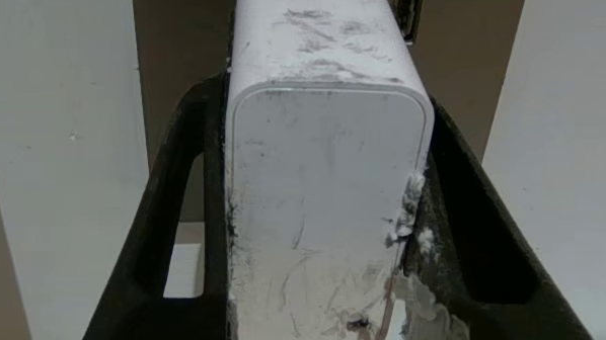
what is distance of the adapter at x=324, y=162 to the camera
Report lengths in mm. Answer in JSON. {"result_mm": 103}
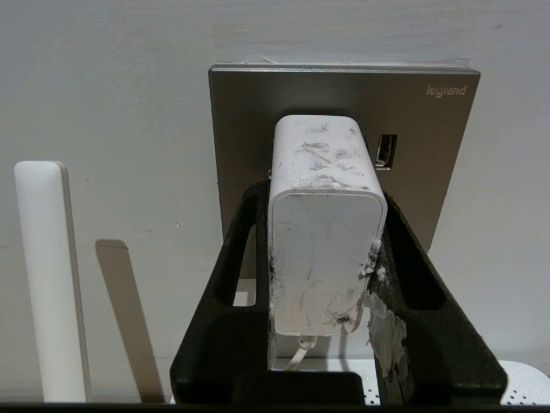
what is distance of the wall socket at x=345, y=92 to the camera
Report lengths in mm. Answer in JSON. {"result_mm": 125}
